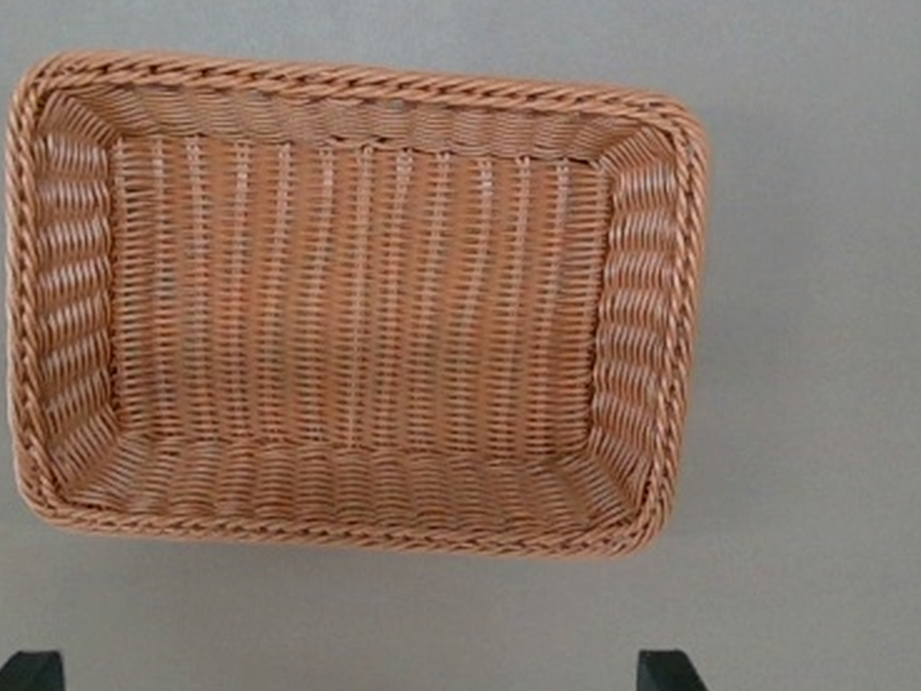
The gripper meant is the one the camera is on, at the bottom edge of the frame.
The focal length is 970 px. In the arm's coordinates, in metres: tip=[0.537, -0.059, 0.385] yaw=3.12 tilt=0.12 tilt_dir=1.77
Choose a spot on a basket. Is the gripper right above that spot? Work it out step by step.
Basket: pixel (360, 308)
Spot straight below the gripper: (377, 280)
Offset right in the image ≈ -0.010 m
Offset up in the image ≈ -0.015 m
Image right, in the arm's axes = (cos(yaw), sin(yaw)) = (cos(3.12), sin(3.12)) = (-1.000, 0.022)
Image up, in the arm's axes = (-sin(yaw), cos(yaw)) = (-0.022, -1.000)
Move = offset right × image right + offset up × image up = -0.010 × (-1.000, 0.022) + (-0.015) × (-0.022, -1.000) = (0.010, 0.015) m
Target = tip + move = (0.537, -0.059) + (0.010, 0.015) = (0.547, -0.044) m
Length of the move = √(0.010² + 0.015²) = 0.018 m
Lined up (within 0.02 m)? 0.018 < 0.02, so yes
